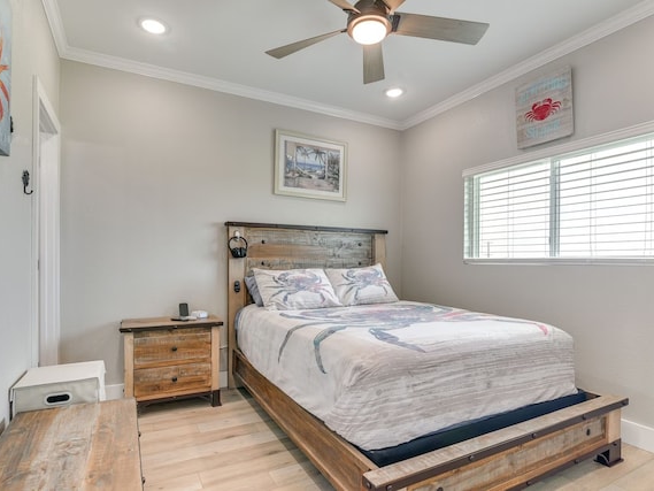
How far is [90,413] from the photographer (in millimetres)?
1579

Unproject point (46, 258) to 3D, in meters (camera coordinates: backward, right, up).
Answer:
(-2.67, -2.02, -0.09)

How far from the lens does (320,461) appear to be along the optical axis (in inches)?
69.8

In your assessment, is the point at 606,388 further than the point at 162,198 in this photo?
No

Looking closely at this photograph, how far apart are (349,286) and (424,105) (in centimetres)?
203

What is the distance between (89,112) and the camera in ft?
9.53

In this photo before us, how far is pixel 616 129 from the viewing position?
2.45 m

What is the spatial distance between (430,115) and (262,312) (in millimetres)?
2687

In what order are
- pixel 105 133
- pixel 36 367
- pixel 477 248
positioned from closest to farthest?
pixel 36 367 → pixel 105 133 → pixel 477 248

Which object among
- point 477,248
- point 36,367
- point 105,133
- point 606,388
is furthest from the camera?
point 477,248

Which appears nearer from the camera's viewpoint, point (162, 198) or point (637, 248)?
point (637, 248)

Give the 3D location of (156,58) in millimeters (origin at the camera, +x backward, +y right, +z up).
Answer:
(-2950, -1352, 1488)

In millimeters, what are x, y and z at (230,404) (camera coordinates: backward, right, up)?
(-2935, -762, -1252)

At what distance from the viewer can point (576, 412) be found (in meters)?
1.91

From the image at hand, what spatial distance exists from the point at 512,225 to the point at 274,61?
7.90 feet

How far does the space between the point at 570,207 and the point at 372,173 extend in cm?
200

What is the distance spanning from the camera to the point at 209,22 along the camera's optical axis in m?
2.51

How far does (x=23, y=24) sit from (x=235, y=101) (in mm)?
1782

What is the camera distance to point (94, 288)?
288 cm

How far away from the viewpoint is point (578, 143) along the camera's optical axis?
2649mm

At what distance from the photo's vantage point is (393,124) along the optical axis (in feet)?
14.1

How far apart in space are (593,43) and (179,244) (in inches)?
136

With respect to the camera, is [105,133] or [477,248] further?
[477,248]
